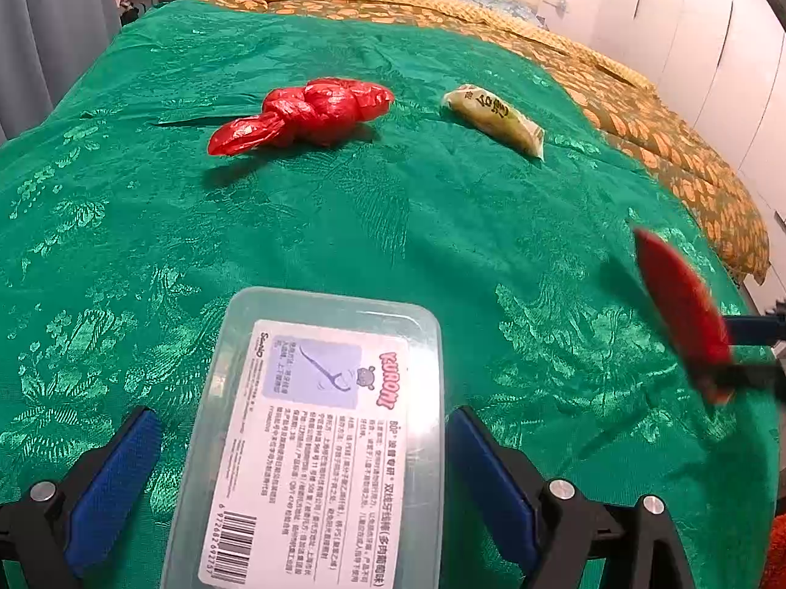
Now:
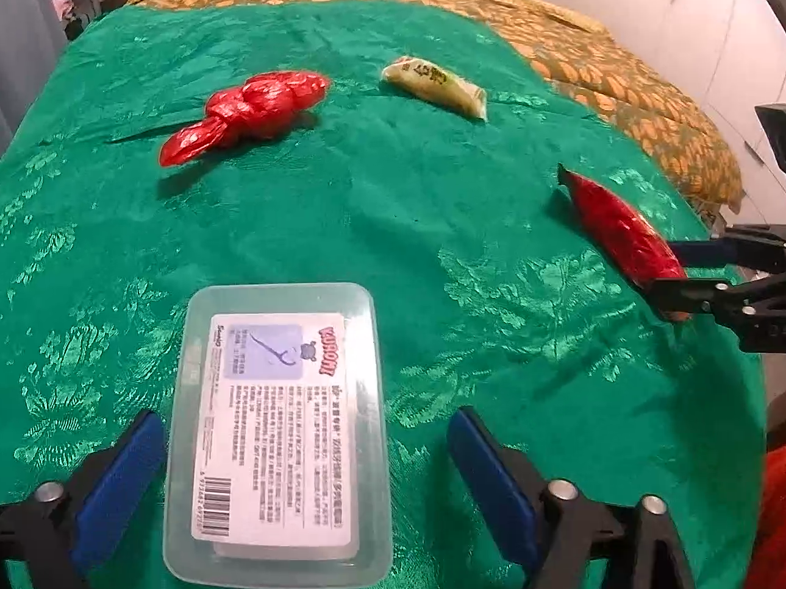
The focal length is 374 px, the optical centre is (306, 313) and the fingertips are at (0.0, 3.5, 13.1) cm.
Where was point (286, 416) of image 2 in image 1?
[332, 450]
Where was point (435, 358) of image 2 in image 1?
[486, 401]
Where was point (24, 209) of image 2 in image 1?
[54, 178]
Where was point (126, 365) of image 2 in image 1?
[142, 360]
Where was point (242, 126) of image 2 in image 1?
[300, 127]
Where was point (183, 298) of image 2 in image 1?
[217, 297]
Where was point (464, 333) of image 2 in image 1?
[517, 378]
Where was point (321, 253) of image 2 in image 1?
[375, 271]
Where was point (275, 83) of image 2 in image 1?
[339, 89]
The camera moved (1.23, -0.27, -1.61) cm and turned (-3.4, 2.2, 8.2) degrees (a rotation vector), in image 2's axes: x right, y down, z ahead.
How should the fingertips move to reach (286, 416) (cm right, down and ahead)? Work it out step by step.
Same point in image 1: (332, 450)
Lens distortion: small
Corrected for the turn = (332, 450) rotated by (3.4, -2.2, -8.2) degrees = (335, 421)
Parallax in x = 335 - 286 = 49 px
Pixels from centre = 335 - 306 = 29 px
Depth = (focal length · move right - pixels from centre · move ahead) / parallax = (374 · 1.23 - 29 · (-1.61)) / 49 = (460.02 - (-46.69)) / 49 = 506.71 / 49 = 10.3 cm
Right of the camera = (x - centre x) · depth / focal length = (286 - 306) · 10.3 / 374 = -0.6 cm
Down from the camera = (y - centre y) · depth / focal length = (416 - 313) · 10.3 / 374 = 2.8 cm
Offset = (right, down, depth) - fingertips = (-0.6, 2.8, 10.3) - (0.0, 3.5, 13.1) = (-0.6, -0.7, -2.8) cm
Is that point where the fingertips would close? maybe
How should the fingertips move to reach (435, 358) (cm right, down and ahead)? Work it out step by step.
Same point in image 1: (486, 401)
Lens distortion: too large to triangulate
Depth by eye ≈ 13.9 cm
Right of the camera ≈ 5.0 cm
Down from the camera ≈ 1.8 cm
Offset = (right, down, depth) - fingertips = (5.0, 1.8, 13.9) - (0.0, 3.5, 13.1) = (5.0, -1.7, 0.8) cm
Is that point where the fingertips would close? no
